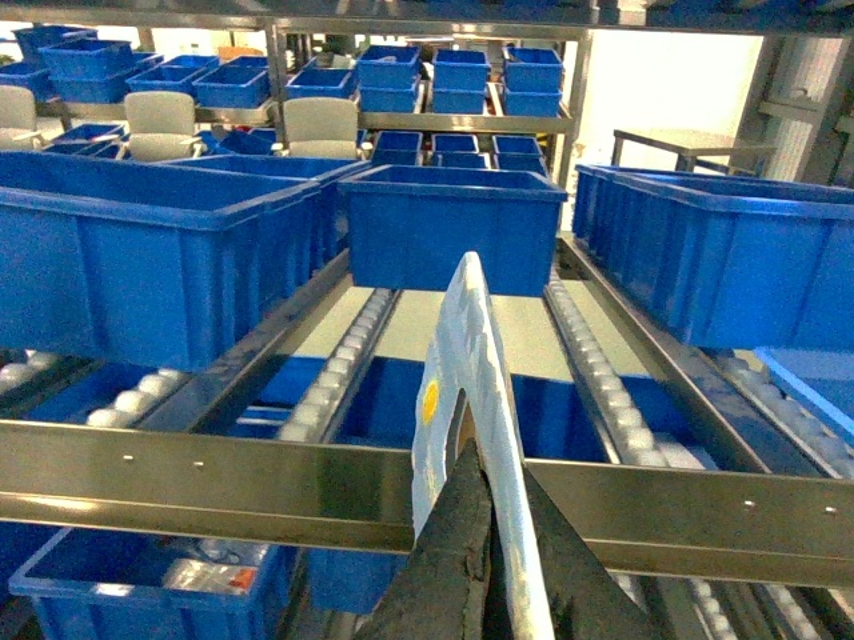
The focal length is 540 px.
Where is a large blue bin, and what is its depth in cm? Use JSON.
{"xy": [416, 216], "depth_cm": 81.7}
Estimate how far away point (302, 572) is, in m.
0.887
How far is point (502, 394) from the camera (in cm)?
9.4
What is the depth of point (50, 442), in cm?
42.2
